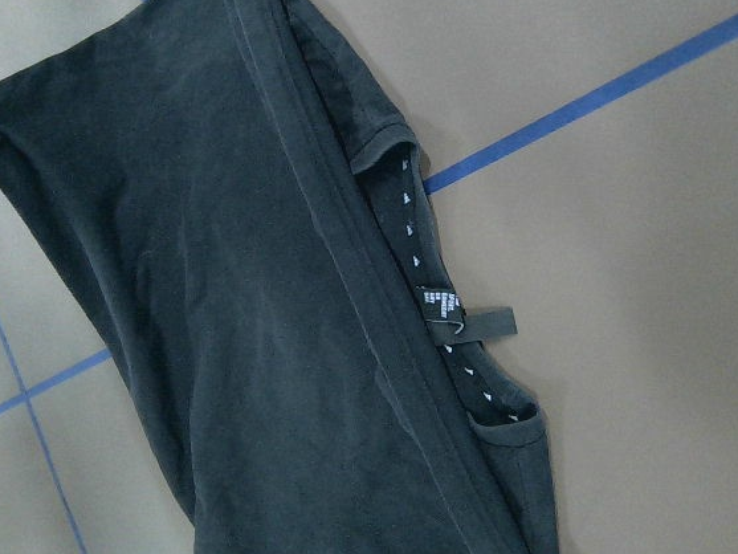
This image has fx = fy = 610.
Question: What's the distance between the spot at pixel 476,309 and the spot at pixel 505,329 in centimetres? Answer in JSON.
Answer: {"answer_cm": 2.2}

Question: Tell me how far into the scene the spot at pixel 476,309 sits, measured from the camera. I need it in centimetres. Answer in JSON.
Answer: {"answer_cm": 38.0}

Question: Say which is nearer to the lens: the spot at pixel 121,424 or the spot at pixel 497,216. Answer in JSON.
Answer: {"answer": "spot at pixel 497,216"}

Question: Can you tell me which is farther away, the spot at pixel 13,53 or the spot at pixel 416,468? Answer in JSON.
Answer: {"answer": "spot at pixel 13,53"}

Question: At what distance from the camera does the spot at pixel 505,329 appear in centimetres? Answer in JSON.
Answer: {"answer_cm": 36.9}

